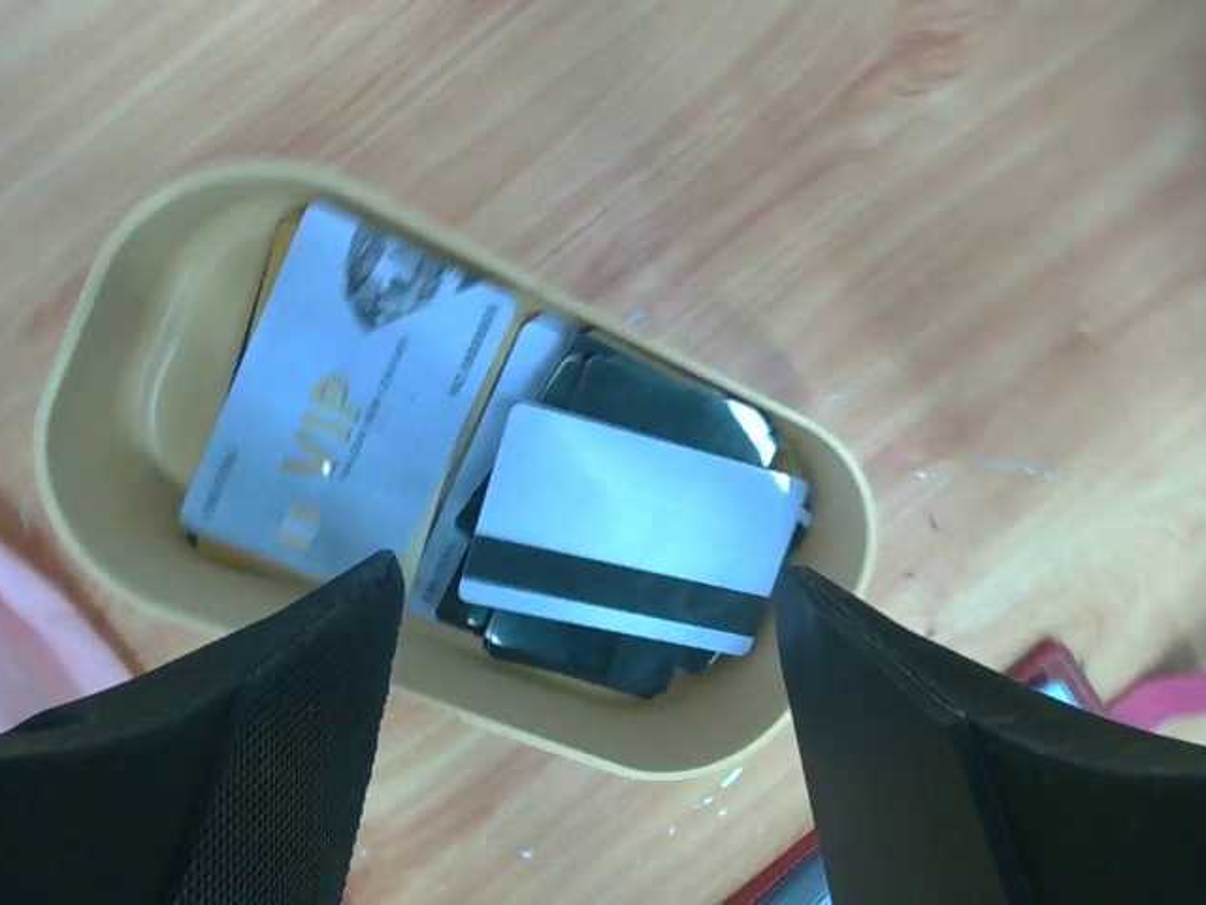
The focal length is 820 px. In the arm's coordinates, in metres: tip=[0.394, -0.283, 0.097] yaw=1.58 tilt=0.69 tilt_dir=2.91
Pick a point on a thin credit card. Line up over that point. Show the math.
Thin credit card: at (379, 330)
Spot straight below the gripper: (543, 483)
Offset right in the picture: about -0.041 m
Offset up in the picture: about 0.038 m
Picture right, in the arm's axes = (cos(yaw), sin(yaw)) = (cos(1.58), sin(1.58)) = (-0.009, 1.000)
Picture up, in the arm's axes = (-sin(yaw), cos(yaw)) = (-1.000, -0.009)
Move = offset right * picture right + offset up * picture up = -0.041 * (-0.009, 1.000) + 0.038 * (-1.000, -0.009) = (-0.038, -0.041) m
Goal = tip + move = (0.394, -0.283) + (-0.038, -0.041) = (0.356, -0.324) m
Distance to move = sqrt((-0.038)^2 + (-0.041)^2) = 0.056 m
Lined up before the move (within 0.02 m)? 0.056 >= 0.02, so no
